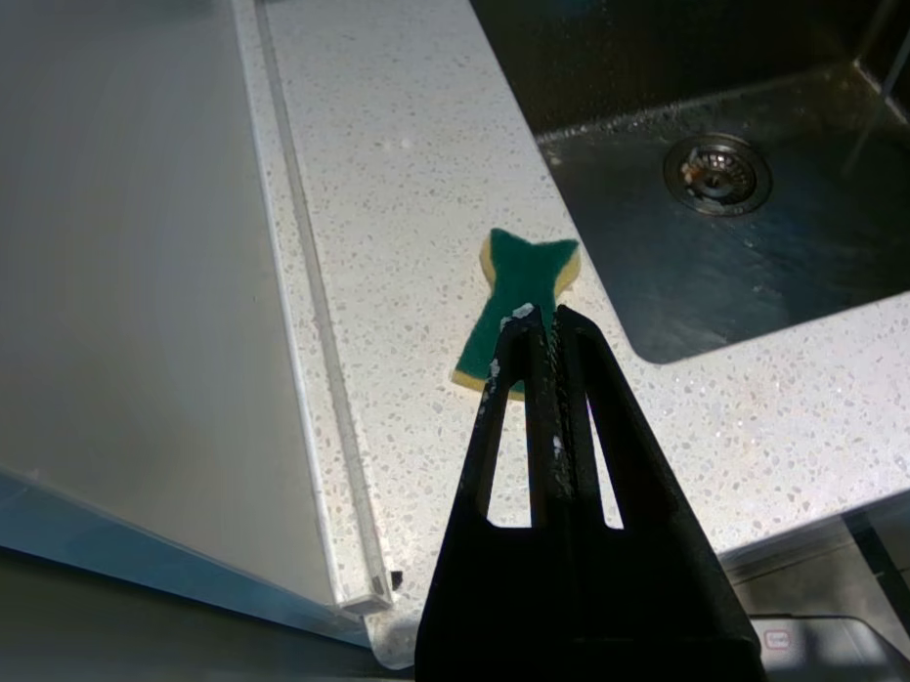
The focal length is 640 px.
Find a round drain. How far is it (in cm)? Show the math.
Pixel: (715, 171)
Edges: (664, 174), (769, 174)
Size in pixels = 769 - 664 = 105 px
Real size ~ 11.6 cm
Distance = focal length * real size / size in pixels = 640 * 11.6 / 105 = 70.7 cm
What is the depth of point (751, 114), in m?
0.74
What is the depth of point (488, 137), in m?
0.43
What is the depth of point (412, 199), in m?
0.40
